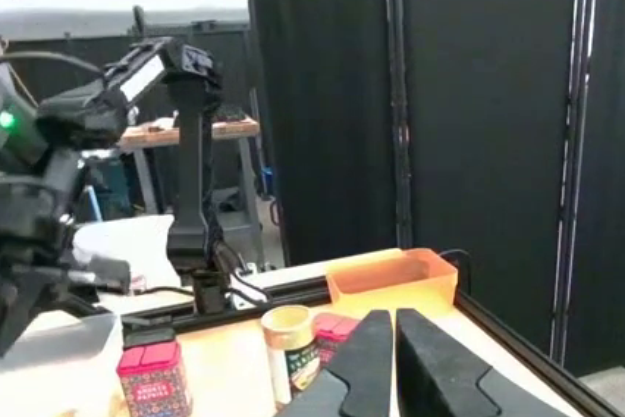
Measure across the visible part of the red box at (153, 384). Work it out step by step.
Actual size ≈ 6.4 cm
Opposite edges: (123, 391), (184, 378)
Size in pixels = √((184 − 123)² + (391 − 378)²) = 62 px
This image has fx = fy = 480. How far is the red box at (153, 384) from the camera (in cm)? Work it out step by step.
Depth = focal length × actual size ÷ size in pixels = 480 × 6.4 ÷ 62 = 49.5 cm
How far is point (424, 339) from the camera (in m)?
0.09
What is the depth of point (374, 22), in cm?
132.7
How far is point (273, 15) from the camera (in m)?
1.49
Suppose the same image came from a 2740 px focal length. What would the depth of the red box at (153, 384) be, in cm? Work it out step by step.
Depth = focal length × actual size ÷ size in pixels = 2740 × 6.4 ÷ 62 = 282.8 cm
